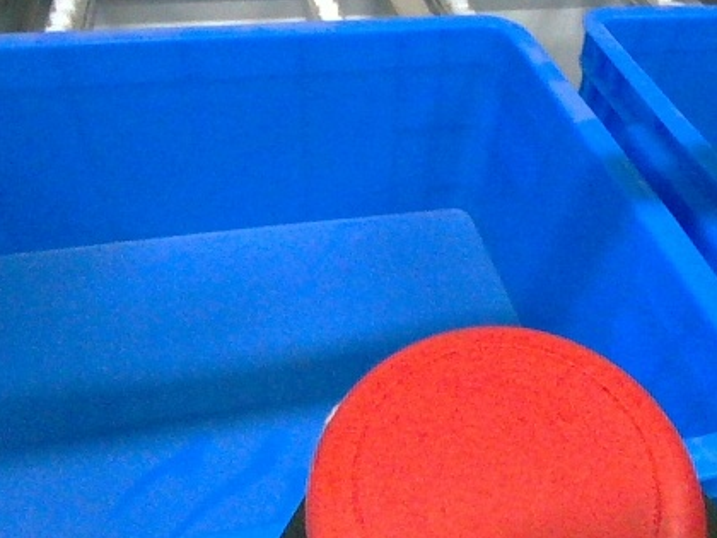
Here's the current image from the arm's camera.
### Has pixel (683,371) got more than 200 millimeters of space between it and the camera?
yep

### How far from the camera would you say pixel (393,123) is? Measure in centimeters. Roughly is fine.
about 47 centimeters

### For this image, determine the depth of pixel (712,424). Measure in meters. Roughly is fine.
about 0.26 meters

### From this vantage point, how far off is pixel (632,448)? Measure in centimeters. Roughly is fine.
about 6 centimeters

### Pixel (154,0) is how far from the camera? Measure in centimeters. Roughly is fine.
about 101 centimeters

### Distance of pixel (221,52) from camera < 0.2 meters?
nope

